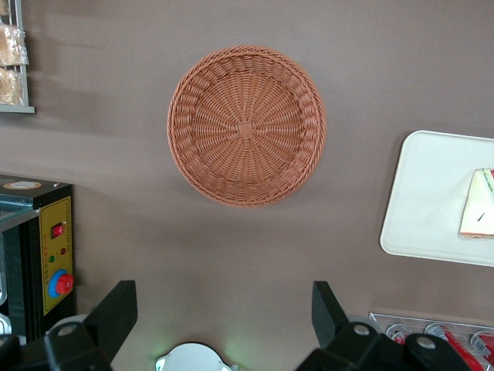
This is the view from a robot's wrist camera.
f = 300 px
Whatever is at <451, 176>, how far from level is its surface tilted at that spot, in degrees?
0 degrees.

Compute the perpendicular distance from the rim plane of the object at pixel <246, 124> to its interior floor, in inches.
2 in.

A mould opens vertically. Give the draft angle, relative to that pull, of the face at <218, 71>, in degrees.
31 degrees.

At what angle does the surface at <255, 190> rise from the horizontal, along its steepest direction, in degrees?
50 degrees.

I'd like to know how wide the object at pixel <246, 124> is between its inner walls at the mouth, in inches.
11 in.

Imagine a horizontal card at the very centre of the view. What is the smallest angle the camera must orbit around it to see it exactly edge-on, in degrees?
77 degrees.

